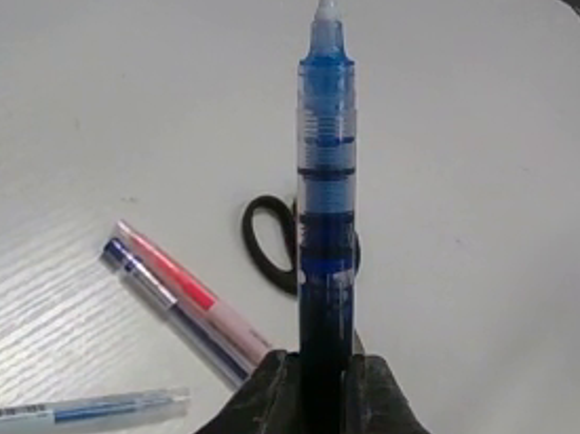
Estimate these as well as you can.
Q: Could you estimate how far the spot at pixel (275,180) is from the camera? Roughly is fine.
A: Around 41 cm.
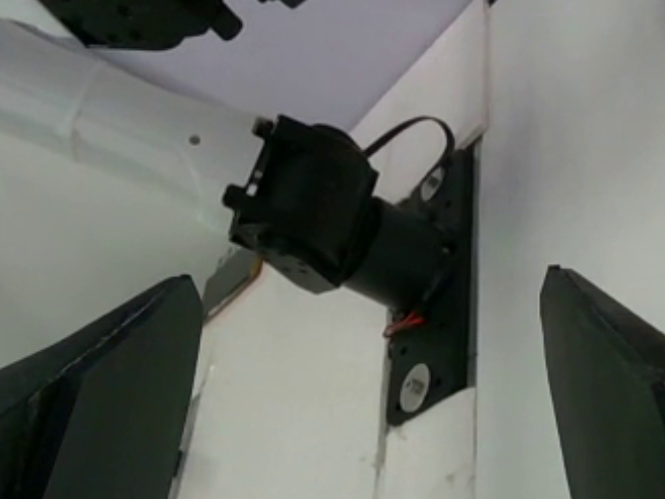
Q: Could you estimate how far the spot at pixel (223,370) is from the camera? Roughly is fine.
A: Around 90 cm.
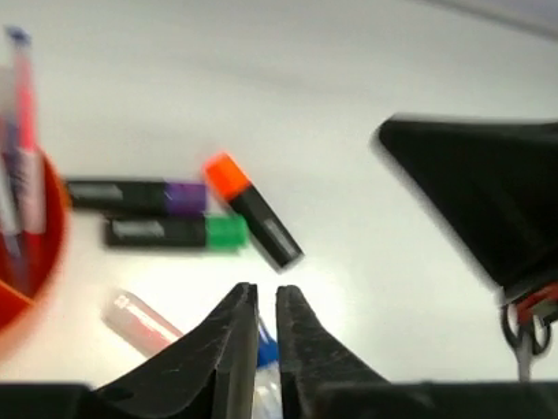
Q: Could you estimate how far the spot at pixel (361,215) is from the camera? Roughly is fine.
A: Around 49 cm.
